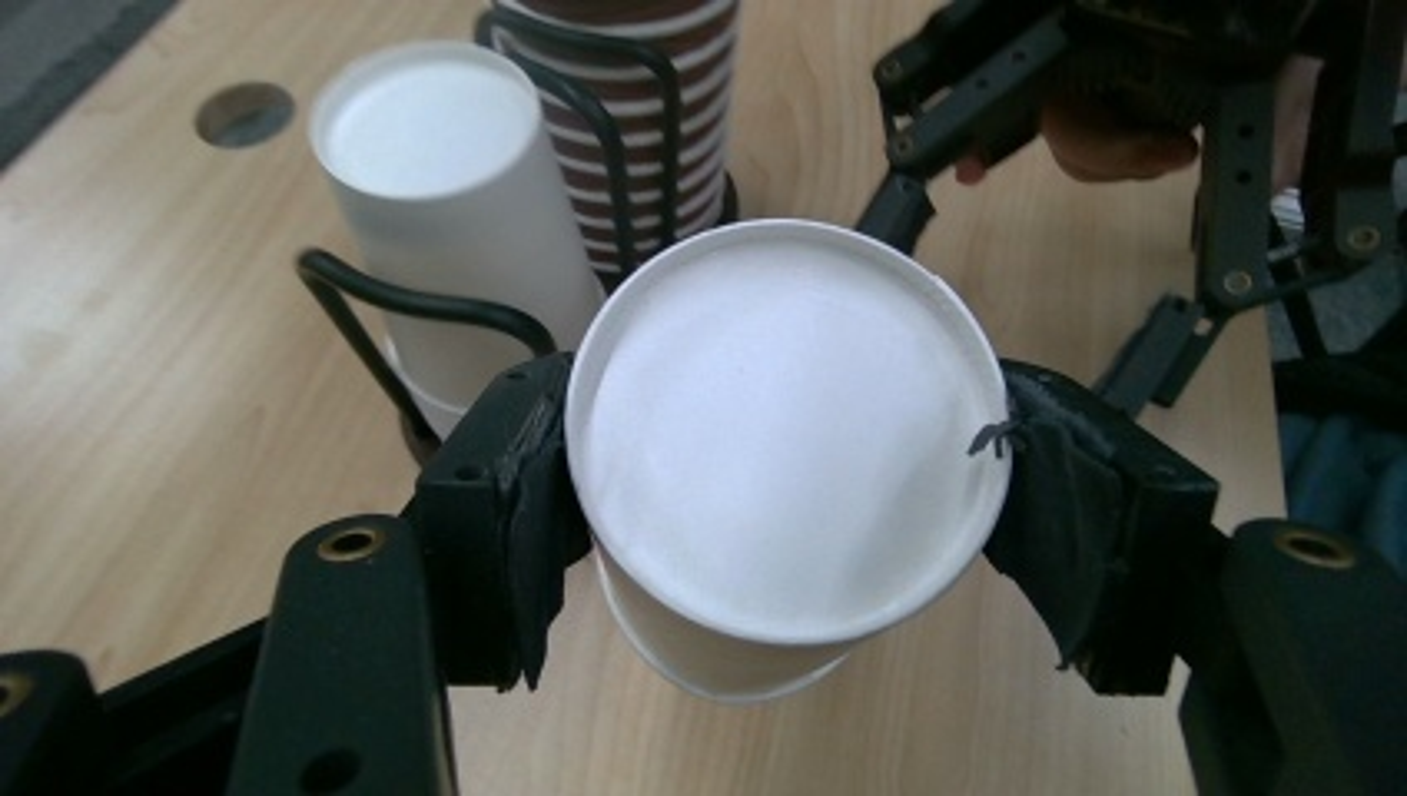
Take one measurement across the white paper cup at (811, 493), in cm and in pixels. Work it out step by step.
Real size ≈ 5.2 cm
Edges: (656, 261), (897, 622)
Apparent size = sqrt((897 - 656)^2 + (622 - 261)^2) = 434 px
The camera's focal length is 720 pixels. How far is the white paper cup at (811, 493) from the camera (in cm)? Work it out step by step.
Distance = focal length * real size / apparent size = 720 * 5.2 / 434 = 8.6 cm
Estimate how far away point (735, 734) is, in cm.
24.1
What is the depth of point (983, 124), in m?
0.180
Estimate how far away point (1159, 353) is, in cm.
15.5
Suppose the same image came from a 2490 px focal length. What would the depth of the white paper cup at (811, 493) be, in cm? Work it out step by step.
Distance = focal length * real size / apparent size = 2490 * 5.2 / 434 = 29.8 cm
